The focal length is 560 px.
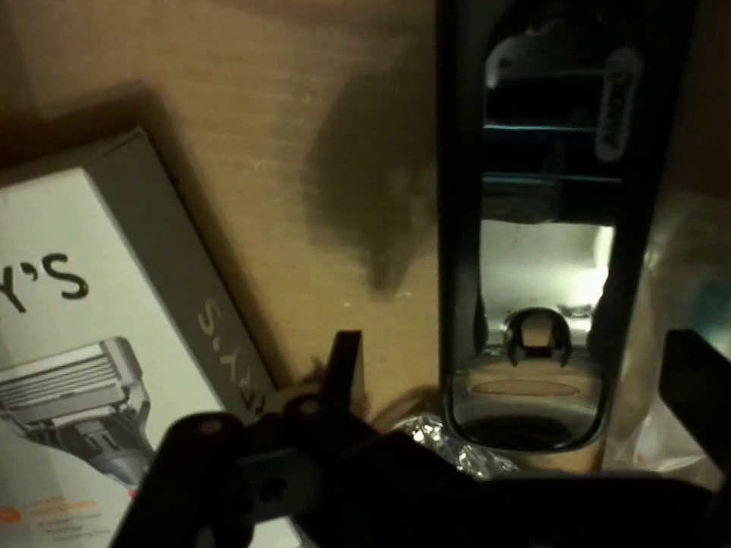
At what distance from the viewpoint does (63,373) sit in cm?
16.7

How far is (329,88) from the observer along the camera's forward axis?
0.505ft

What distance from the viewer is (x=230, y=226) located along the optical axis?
17.9cm

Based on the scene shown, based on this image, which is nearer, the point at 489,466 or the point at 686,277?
the point at 686,277

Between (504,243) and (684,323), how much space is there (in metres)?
0.062

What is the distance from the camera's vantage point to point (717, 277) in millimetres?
152

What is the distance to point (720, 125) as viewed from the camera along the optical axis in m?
0.148

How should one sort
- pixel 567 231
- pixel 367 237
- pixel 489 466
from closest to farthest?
pixel 567 231, pixel 367 237, pixel 489 466

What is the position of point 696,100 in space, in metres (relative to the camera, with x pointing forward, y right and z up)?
(0.145, 0.090, 0.047)

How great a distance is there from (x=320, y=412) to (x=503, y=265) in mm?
70

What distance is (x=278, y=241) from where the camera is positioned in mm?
180

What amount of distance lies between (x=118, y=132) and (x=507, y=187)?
110mm

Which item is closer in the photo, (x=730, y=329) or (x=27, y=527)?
(x=730, y=329)

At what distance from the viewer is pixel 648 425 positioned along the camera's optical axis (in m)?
0.184

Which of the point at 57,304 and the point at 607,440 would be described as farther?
the point at 607,440

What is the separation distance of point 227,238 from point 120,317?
0.132 feet

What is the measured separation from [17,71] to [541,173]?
0.142 m

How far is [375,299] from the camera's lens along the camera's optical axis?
189 millimetres

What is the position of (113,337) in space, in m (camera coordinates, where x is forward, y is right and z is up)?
(0.160, -0.069, -0.018)

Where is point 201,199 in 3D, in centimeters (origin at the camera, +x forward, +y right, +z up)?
(17.5, -4.9, 2.3)

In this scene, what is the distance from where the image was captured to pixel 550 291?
0.157m

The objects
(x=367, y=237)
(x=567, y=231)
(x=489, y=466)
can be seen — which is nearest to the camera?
(x=567, y=231)

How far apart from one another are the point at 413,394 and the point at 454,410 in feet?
0.089
